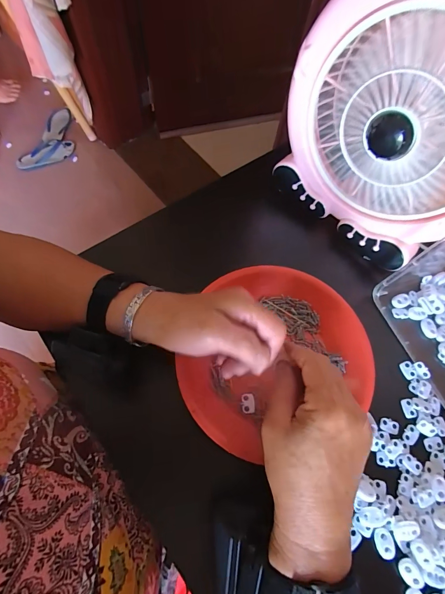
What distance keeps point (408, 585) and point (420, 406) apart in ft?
0.501

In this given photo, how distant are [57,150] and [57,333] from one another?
4.456 ft

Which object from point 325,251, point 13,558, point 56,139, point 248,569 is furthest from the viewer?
point 56,139

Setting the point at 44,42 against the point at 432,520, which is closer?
the point at 432,520

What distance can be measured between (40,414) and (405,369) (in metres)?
0.358

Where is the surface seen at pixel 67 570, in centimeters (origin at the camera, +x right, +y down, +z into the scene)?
(-9.7, 17.1, 20.1)

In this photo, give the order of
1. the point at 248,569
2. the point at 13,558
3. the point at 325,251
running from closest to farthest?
1. the point at 13,558
2. the point at 248,569
3. the point at 325,251

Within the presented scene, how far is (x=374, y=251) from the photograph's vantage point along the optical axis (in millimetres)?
387

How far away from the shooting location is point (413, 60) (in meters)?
0.275

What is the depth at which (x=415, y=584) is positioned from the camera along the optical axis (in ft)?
0.900

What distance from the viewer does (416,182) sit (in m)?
0.314

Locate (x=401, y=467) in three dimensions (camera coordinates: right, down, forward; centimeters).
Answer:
(17.4, 16.5, 31.3)

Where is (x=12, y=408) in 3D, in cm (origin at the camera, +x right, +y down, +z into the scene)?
(-15.4, 8.1, 23.6)

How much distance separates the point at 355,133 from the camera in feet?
1.075

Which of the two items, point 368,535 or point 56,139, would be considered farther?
point 56,139

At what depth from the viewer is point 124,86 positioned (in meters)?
1.203

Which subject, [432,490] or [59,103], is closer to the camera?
[432,490]

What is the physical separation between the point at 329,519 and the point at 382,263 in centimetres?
28.9

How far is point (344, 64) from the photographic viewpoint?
359mm

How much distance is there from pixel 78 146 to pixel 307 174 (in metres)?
1.370

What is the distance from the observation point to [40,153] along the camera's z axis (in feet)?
4.449

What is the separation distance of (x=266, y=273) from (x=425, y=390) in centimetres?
21.0

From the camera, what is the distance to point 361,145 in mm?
327
